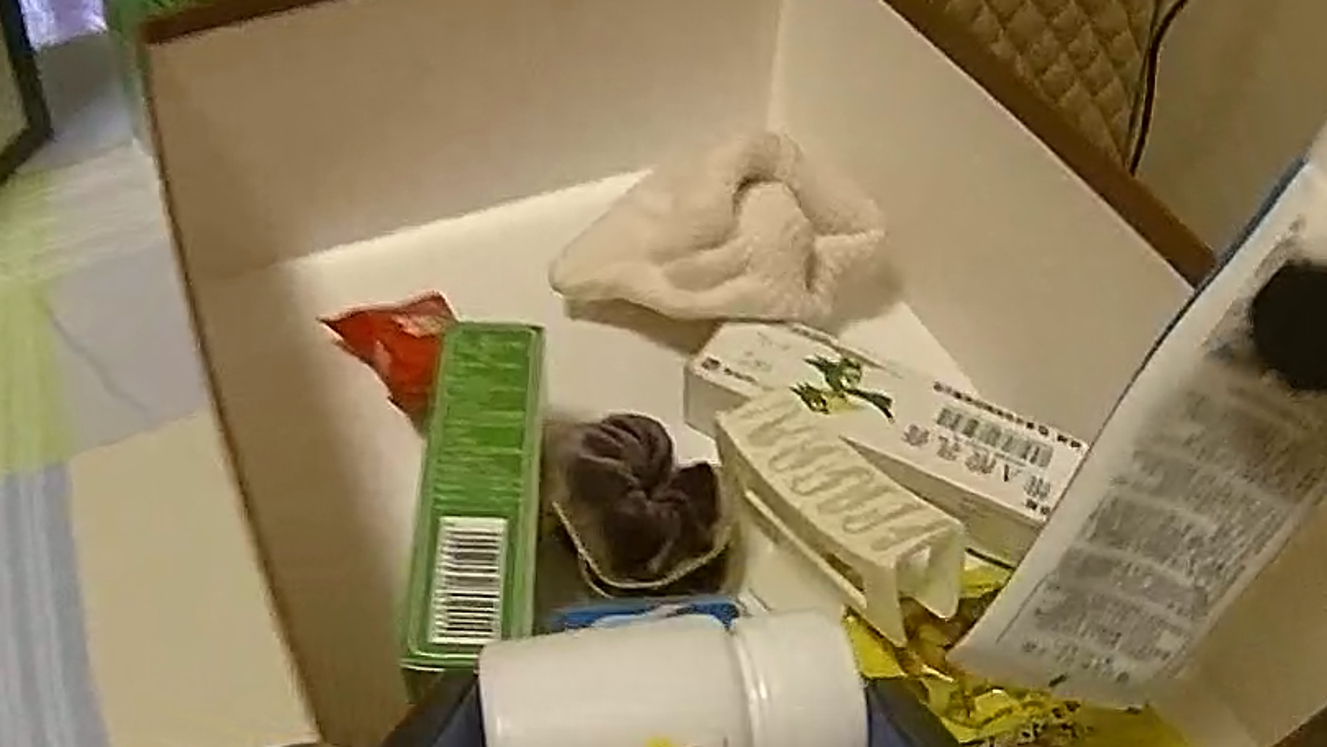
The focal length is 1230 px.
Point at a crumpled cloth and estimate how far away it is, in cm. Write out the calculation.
Location: (728, 230)
Endpoints: (591, 222), (885, 230)
Size in pixels = √((885 - 591)² + (230 - 222)²) = 294 px
Actual size ≈ 10.1 cm
Depth = focal length · actual size / size in pixels = 1230 · 10.1 / 294 = 42.3 cm
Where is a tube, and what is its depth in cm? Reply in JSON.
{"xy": [1219, 418], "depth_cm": 18.2}
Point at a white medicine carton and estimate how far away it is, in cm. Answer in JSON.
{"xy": [883, 418], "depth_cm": 37.9}
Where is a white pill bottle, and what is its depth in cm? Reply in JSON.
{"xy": [670, 721], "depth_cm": 14.1}
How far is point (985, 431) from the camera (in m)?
0.38
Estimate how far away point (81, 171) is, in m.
0.48
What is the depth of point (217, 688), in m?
0.33
